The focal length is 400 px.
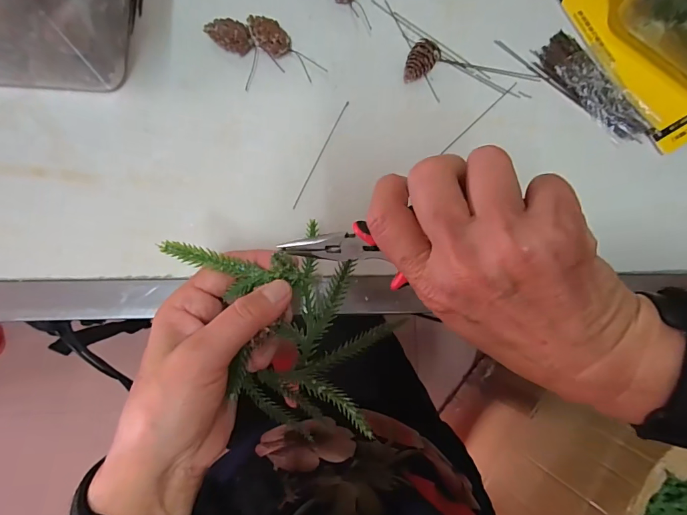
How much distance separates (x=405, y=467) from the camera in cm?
34.3

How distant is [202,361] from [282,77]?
0.239m

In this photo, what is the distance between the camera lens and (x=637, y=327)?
15.8 centimetres

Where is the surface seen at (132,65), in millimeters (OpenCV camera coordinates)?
(-166, -151, 318)

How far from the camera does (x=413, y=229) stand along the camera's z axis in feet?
0.613

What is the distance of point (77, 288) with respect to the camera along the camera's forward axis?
0.967 ft

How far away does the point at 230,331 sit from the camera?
204 mm

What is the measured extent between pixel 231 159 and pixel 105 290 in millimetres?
136

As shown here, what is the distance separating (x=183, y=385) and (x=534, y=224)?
0.174 metres

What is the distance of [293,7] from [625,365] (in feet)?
1.139

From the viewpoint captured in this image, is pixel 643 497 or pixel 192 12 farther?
pixel 643 497

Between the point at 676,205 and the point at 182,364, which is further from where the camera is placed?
the point at 676,205

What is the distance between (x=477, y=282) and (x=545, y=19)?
1.027 feet

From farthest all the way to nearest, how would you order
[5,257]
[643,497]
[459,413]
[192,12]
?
[459,413]
[643,497]
[192,12]
[5,257]

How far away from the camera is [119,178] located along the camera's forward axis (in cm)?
30.7

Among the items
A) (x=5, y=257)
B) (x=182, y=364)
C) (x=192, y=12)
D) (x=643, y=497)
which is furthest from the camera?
(x=643, y=497)

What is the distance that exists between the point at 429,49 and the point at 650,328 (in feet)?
0.857

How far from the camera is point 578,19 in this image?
1.179ft

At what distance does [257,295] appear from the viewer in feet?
0.706

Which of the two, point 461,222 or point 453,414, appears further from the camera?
point 453,414

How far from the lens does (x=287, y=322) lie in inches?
9.47

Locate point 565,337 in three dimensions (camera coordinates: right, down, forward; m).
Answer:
(0.090, 0.033, 0.164)

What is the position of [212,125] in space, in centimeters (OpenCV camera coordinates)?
(-10.4, -10.5, 32.1)
